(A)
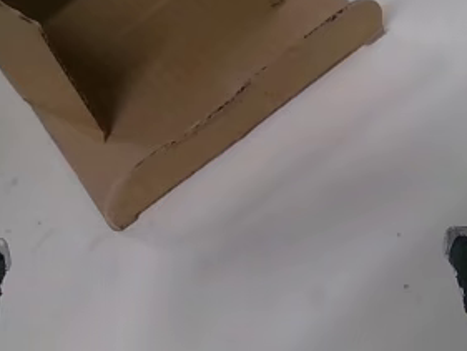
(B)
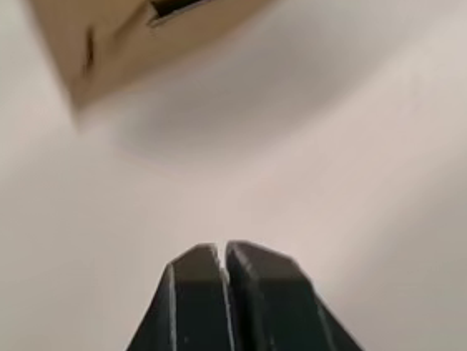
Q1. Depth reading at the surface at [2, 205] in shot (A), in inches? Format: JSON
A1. {"answer_in": 7.6}

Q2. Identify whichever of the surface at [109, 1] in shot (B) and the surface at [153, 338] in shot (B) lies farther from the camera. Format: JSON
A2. {"answer": "surface at [109, 1] in shot (B)"}

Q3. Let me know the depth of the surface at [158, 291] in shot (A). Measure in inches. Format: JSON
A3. {"answer_in": 6.4}

